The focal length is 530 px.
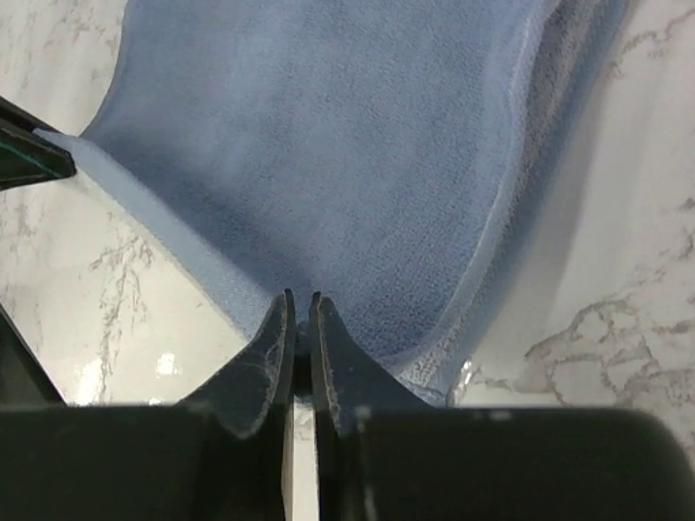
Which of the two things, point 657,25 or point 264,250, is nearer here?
point 657,25

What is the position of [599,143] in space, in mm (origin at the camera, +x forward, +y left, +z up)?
(161, -75, 35)

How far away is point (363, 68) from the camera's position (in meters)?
0.202

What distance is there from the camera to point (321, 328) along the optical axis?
0.385ft

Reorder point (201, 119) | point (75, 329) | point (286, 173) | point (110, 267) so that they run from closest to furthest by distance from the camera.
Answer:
point (286, 173)
point (201, 119)
point (110, 267)
point (75, 329)

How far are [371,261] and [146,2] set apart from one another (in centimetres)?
20.6

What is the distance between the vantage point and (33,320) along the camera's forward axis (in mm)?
383

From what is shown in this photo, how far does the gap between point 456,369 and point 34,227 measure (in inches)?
13.86

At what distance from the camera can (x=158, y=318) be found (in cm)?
28.8

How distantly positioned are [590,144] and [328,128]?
0.313 ft

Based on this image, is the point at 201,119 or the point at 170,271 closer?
the point at 201,119

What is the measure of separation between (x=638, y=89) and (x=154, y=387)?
0.260 meters

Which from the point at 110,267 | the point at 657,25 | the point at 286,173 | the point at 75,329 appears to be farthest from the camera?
the point at 75,329

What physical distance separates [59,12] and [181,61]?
0.676 feet

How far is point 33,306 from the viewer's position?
0.385 m

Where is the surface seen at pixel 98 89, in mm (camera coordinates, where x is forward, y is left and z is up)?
(344, 169, 116)

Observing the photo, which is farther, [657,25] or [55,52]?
[55,52]

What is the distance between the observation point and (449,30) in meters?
0.183

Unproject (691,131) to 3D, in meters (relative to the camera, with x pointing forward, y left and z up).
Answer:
(0.148, -0.093, 0.035)

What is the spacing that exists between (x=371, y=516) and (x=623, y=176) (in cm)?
15.3

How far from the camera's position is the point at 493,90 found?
0.174m

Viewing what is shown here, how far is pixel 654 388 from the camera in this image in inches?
5.94

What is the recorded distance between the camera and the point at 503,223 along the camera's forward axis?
17.1 centimetres
